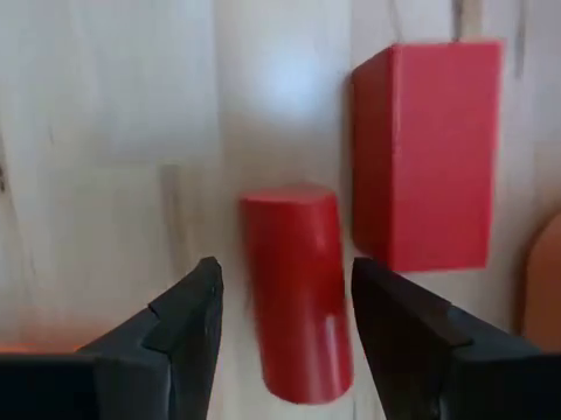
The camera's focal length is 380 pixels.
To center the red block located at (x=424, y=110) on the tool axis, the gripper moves 3.7 cm right and 4.6 cm up.
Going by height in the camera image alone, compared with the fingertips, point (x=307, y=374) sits lower.
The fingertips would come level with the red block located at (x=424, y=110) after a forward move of 0.8 cm.
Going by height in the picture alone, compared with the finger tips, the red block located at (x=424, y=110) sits higher.
